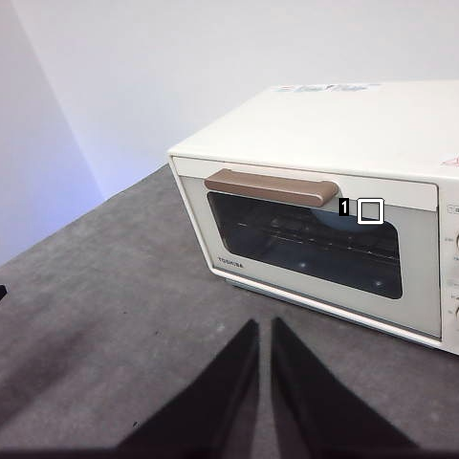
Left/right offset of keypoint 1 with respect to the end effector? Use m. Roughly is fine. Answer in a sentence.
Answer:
Measured left/right from the fingertips, keypoint 1 sits 0.09 metres to the right.
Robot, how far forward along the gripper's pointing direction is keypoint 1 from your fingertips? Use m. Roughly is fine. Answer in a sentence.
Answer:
To be level with keypoint 1, the gripper must still advance 0.23 metres.
